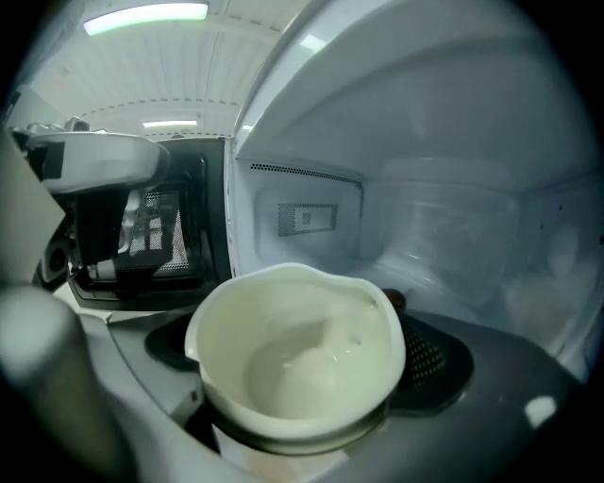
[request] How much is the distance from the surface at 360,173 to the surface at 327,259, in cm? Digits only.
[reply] 18.1
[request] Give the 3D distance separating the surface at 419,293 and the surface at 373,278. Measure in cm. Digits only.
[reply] 8.2
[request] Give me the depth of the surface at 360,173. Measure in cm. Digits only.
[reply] 23.2
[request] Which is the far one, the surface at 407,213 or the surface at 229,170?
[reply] surface at 407,213
